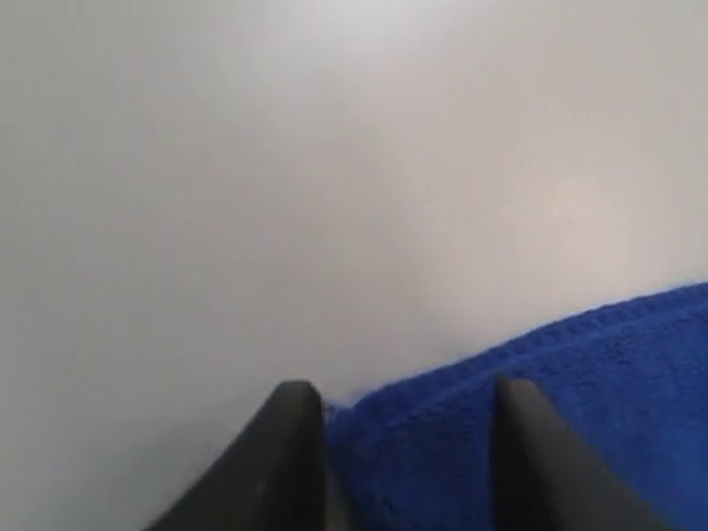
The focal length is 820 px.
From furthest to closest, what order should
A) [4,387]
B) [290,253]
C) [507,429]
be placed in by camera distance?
[290,253] → [4,387] → [507,429]

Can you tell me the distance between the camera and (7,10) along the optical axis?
0.498 ft

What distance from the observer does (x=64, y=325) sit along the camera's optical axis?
0.457ft

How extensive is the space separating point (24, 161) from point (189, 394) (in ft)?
0.16

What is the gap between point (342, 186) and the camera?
0.566ft

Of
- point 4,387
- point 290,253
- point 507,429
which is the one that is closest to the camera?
point 507,429

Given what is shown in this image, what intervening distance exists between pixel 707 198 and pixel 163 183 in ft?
0.48

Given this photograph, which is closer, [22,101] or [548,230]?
[22,101]

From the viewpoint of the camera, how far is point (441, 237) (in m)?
0.18

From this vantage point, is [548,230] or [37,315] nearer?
[37,315]

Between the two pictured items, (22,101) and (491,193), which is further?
(491,193)

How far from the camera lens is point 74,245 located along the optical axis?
0.473 ft

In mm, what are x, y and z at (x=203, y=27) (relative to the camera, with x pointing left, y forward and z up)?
(31, 170, 49)

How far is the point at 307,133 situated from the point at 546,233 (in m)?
0.06

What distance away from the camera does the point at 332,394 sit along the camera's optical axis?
0.513ft

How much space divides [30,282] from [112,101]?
3.8cm

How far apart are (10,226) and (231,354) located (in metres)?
0.04

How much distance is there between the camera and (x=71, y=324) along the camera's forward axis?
0.14 metres

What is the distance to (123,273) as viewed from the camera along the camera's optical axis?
0.480ft

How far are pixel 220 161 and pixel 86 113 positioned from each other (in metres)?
0.03

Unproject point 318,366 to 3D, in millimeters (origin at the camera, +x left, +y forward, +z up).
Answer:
(7, 158, -19)

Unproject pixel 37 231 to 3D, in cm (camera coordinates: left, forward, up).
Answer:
(5.3, 14.2, 0.6)

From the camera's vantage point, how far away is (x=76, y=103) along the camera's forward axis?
152 mm
